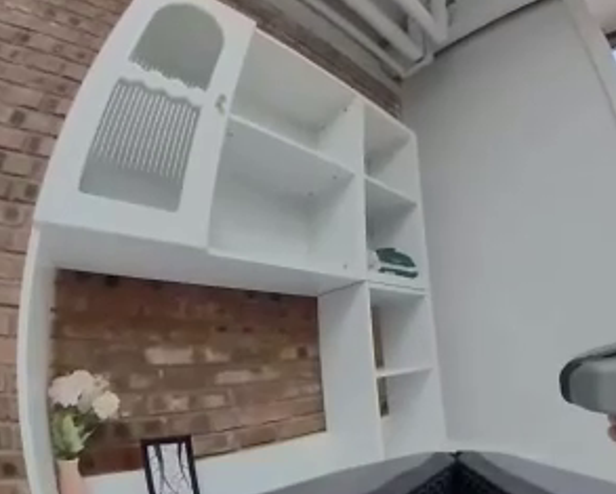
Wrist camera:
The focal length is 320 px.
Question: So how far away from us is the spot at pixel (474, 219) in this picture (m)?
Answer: 1.237

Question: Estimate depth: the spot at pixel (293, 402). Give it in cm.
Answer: 99.0

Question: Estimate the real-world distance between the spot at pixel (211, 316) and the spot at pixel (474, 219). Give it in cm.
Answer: 106.3

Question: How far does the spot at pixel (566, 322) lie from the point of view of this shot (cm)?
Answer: 81.0

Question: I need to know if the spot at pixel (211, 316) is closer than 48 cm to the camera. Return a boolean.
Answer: False

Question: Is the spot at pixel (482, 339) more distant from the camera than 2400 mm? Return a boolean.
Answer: False

